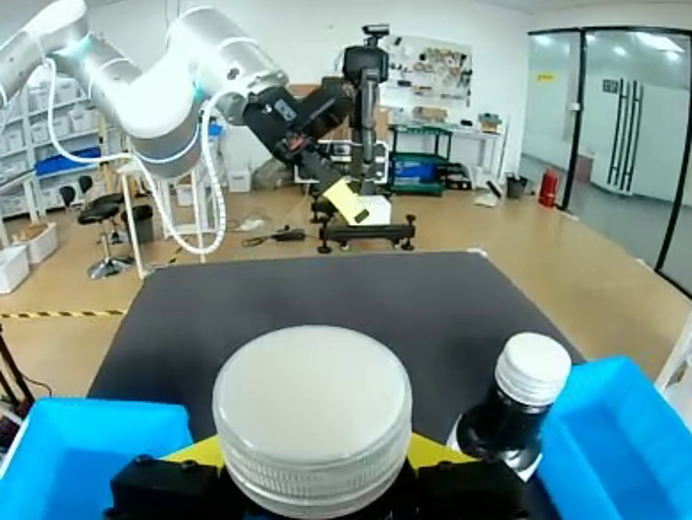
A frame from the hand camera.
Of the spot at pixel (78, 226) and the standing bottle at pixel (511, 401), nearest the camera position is the standing bottle at pixel (511, 401).
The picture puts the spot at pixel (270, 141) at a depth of 40.5 centimeters.
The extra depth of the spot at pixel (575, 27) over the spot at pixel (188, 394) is 283.4 centimeters.
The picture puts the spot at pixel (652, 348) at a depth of 168.0 centimeters.
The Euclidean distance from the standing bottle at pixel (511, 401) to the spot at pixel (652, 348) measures 237.7 centimeters.
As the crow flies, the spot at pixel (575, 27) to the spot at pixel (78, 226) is 588.5 centimeters.
